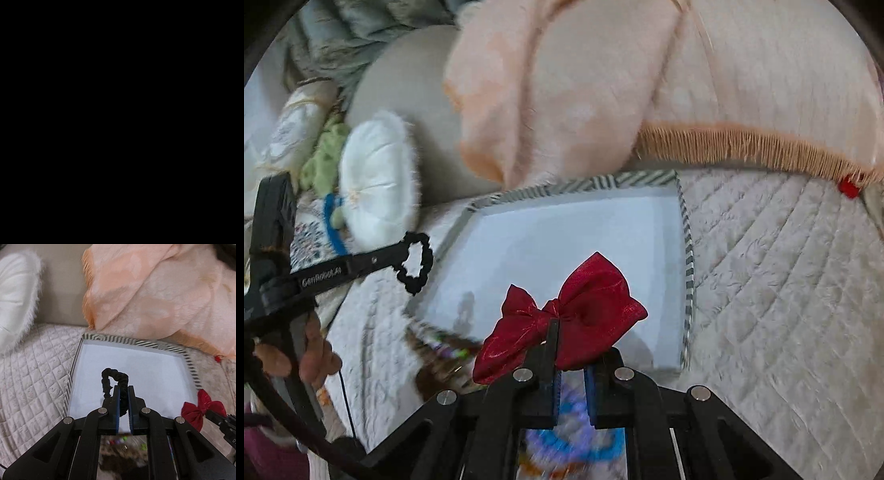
Q: What's the depth to the striped tray at (189, 362)?
A: The camera is 30.4 cm from the striped tray at (189, 362).
Q: Please tell me the depth of pixel (46, 337) as seen from the camera.
A: About 30.9 cm from the camera.
Q: What's the distance from my viewpoint to pixel (139, 411)?
A: Approximately 7.7 cm.
Q: What depth does the camera see pixel (152, 306) at?
A: I'd estimate 28.9 cm.
Q: How far does pixel (180, 288) lie from the point of view of this shot?
A: It's roughly 24.4 cm from the lens.
Q: Could you estimate how far pixel (81, 320) is from the camera?
A: Estimated at 36.8 cm.
Q: Between pixel (180, 288) and the striped tray at (189, 362), how far is it?
A: Just about 23.4 cm.
Q: Along the viewing direction, how far away is pixel (198, 330)?
A: Its depth is about 31.2 cm.
